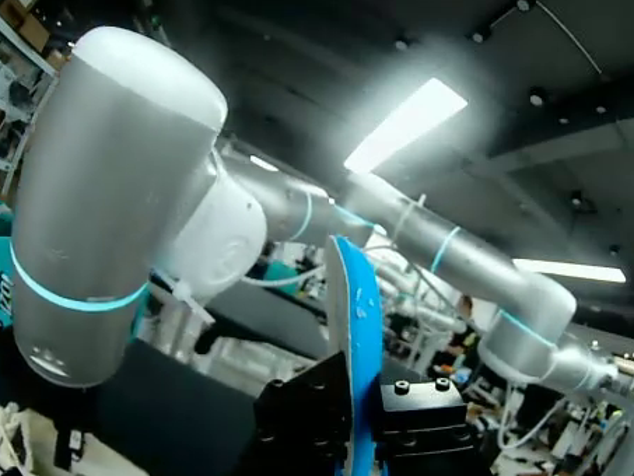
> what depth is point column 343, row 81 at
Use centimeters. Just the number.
236.4
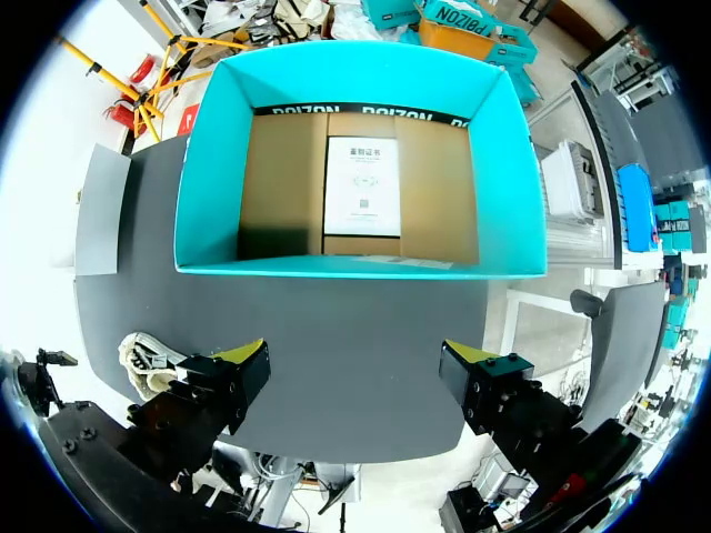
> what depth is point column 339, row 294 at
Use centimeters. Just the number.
35.1
